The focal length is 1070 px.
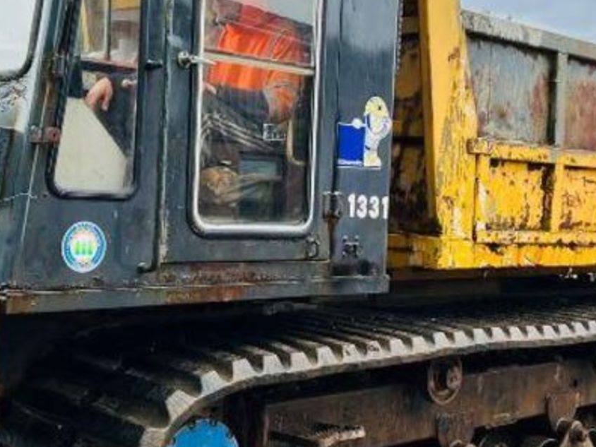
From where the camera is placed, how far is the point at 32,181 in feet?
10.3

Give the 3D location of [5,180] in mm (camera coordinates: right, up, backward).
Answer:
(-873, 129, -3164)

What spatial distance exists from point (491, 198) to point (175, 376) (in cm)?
189

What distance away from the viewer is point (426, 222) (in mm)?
4561

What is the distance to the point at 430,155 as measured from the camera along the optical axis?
4520 mm

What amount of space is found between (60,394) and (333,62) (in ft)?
5.19

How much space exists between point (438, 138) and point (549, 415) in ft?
5.70

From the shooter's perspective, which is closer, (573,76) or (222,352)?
(222,352)

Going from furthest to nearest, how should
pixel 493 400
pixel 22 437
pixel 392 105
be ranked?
pixel 493 400
pixel 392 105
pixel 22 437

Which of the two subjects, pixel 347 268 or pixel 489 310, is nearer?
pixel 347 268

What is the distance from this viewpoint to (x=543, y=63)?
522cm

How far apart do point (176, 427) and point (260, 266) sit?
2.36ft

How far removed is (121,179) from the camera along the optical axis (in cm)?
340

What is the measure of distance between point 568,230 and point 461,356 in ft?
3.06

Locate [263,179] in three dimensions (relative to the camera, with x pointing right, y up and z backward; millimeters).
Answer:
(-124, 159, -3860)

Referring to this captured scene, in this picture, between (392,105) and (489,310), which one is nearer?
(392,105)

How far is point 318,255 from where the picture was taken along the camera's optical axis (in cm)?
402

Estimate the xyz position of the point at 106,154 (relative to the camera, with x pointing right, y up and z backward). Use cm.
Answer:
(-61, 22, -336)

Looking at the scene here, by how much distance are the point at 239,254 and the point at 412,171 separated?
120cm

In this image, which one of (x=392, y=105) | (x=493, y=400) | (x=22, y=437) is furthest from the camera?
(x=493, y=400)

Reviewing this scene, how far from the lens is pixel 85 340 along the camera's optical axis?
3.79 m

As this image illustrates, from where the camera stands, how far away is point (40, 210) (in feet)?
10.4

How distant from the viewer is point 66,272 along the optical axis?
324 cm
